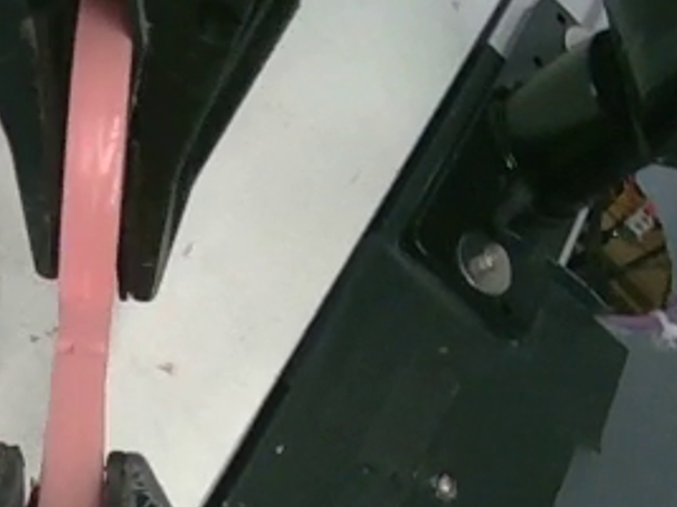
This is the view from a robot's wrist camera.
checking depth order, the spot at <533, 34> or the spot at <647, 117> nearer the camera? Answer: spot at <647, 117>
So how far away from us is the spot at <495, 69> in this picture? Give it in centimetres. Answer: 57.3
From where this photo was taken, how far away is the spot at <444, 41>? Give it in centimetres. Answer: 55.8
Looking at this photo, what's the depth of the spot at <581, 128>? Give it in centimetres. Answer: 50.1
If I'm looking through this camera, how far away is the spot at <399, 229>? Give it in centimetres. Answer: 48.8
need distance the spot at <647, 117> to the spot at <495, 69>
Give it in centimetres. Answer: 11.9
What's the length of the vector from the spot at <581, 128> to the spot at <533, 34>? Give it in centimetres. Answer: 10.7
